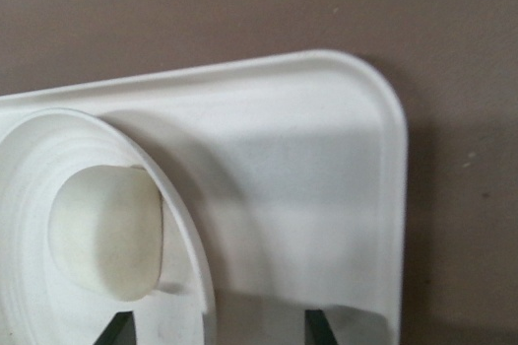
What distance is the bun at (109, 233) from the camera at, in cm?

15

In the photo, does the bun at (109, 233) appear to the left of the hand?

Yes

